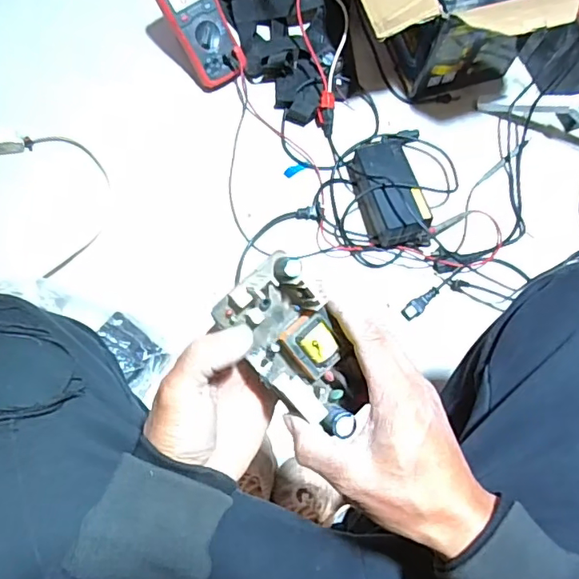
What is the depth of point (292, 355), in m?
0.330
